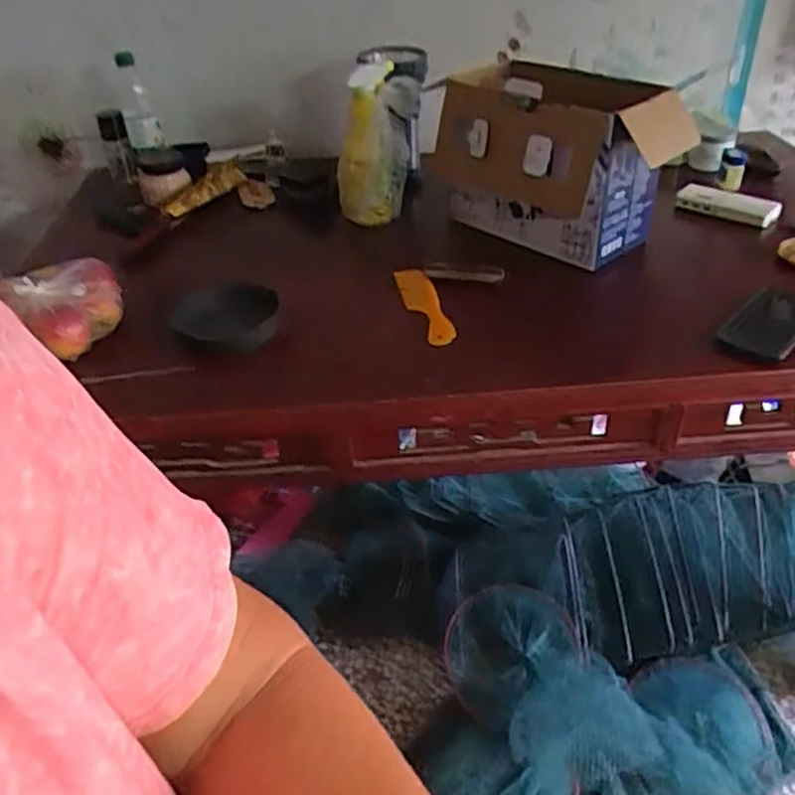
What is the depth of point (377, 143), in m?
1.047
